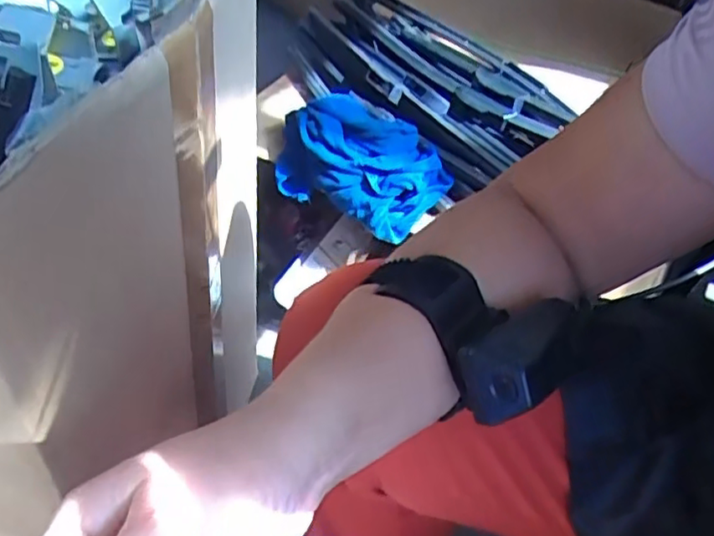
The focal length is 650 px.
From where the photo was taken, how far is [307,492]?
237 millimetres

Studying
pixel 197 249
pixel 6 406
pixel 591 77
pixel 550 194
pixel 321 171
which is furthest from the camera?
pixel 591 77

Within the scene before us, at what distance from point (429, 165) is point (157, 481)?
0.525 m

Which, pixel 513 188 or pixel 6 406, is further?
pixel 513 188

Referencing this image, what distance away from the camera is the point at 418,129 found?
2.311ft

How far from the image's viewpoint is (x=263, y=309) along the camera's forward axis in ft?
2.791

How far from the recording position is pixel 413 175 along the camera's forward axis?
0.661 metres

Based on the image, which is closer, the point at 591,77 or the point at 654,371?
the point at 654,371

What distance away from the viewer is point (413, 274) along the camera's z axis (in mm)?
300

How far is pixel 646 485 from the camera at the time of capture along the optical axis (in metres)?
0.355

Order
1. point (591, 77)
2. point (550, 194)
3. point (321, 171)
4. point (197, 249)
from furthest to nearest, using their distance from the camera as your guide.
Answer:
point (591, 77), point (321, 171), point (197, 249), point (550, 194)

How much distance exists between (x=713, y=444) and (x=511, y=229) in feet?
0.529

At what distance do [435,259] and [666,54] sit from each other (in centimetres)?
14.2

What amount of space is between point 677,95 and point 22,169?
0.276 meters

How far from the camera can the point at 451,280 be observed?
29.2 centimetres

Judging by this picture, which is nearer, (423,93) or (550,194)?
(550,194)

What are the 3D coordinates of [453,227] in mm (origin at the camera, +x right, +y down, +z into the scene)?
(50, -21, 336)

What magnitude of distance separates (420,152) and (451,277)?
0.413 metres

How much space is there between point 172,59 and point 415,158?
1.264 ft

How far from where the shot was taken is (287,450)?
0.747 ft

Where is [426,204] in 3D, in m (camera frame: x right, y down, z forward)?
(0.073, -0.067, 0.688)

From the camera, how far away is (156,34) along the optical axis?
0.303 m

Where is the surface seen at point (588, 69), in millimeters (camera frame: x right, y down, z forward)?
(319, -274, 897)
